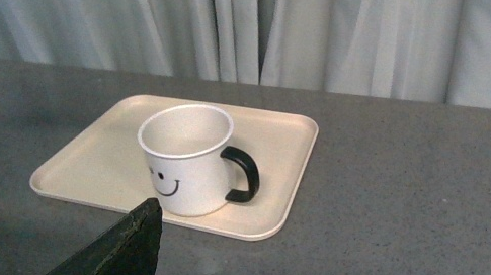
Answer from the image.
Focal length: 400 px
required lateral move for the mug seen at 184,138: Left
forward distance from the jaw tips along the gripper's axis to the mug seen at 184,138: 31.9 cm
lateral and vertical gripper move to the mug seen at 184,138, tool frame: Left 13.8 cm; down 18.0 cm
